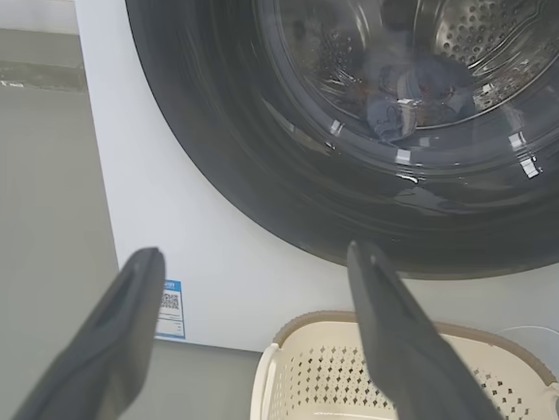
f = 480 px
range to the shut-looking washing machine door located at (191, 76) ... 37.0 centimetres.
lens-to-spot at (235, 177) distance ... 41.9 centimetres.
